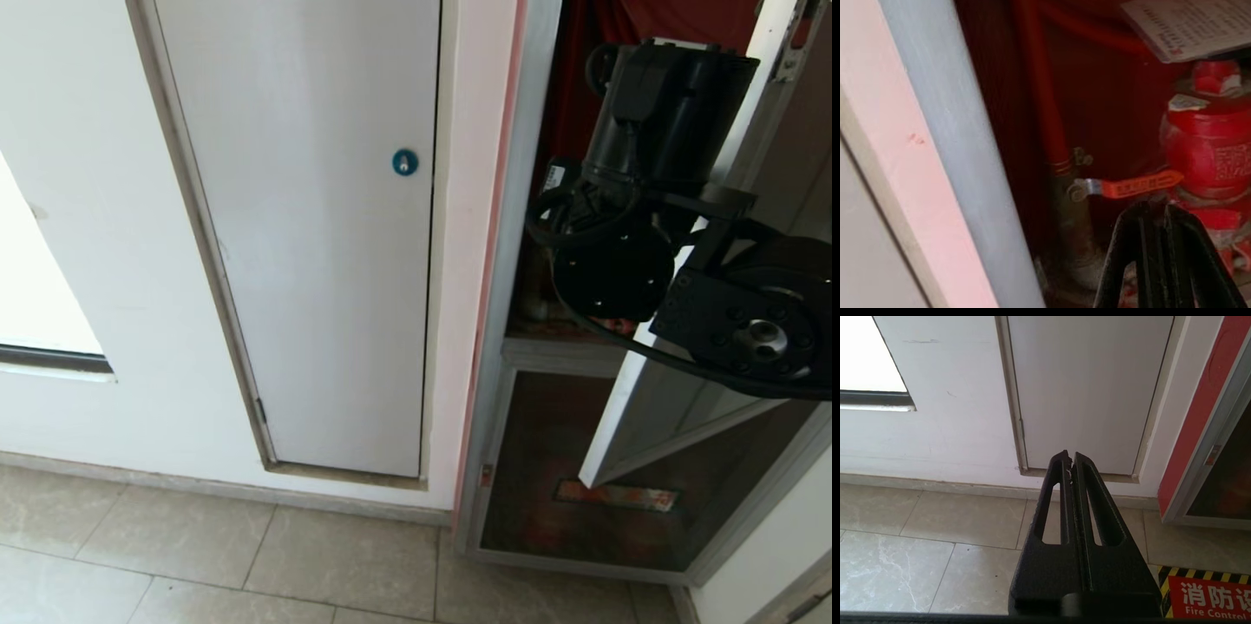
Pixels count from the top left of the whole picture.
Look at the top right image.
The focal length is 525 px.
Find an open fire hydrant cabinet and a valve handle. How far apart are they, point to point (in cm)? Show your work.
Open fire hydrant cabinet: at (974, 153), depth ≈ 34.6 cm
Valve handle: at (1136, 184), depth ≈ 47.0 cm
Offset in the image plane ≈ 11.2 cm
Depth offset = 47.0 − 34.6 = 12.4 cm
Total distance = √(offset in the image plane² + depth offset²) = √(11.2² + 12.4²) = 16.7 cm
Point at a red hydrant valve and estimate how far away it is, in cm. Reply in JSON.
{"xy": [1220, 140], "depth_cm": 46.0}
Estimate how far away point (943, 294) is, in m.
0.718
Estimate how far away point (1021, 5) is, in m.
0.397
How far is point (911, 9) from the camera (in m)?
0.281
